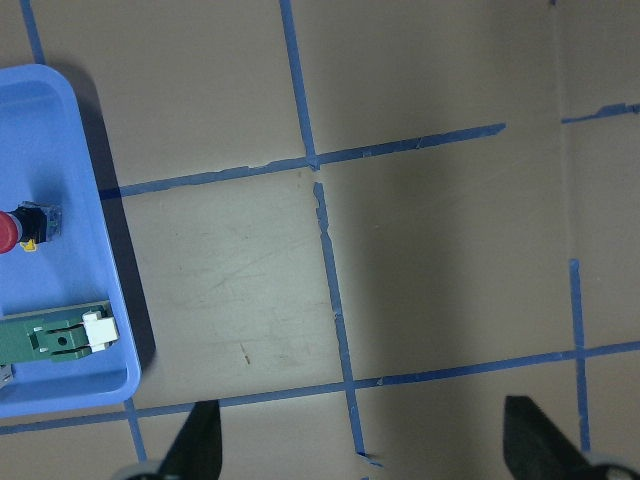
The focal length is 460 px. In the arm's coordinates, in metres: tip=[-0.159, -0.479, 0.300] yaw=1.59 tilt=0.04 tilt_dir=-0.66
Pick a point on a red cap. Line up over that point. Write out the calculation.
Red cap: at (7, 225)
Where the gripper would land: (345, 254)
Error right in the image ≈ -0.288 m
Error up in the image ≈ 0.043 m
Image right, in the arm's axes = (cos(yaw), sin(yaw)) = (cos(1.59), sin(1.59)) = (-0.019, 1.000)
Image up, in the arm's axes = (-sin(yaw), cos(yaw)) = (-1.000, -0.019)
Move = error right · image right + error up · image up = -0.288 · (-0.019, 1.000) + 0.043 · (-1.000, -0.019) = (-0.038, -0.289) m
New position = tip + move = (-0.159, -0.479) + (-0.038, -0.289) = (-0.197, -0.768) m
Distance to move = √((-0.038)² + (-0.289)²) = 0.291 m
Already lined up (within 0.02 m)? 0.291 ≥ 0.02, so no
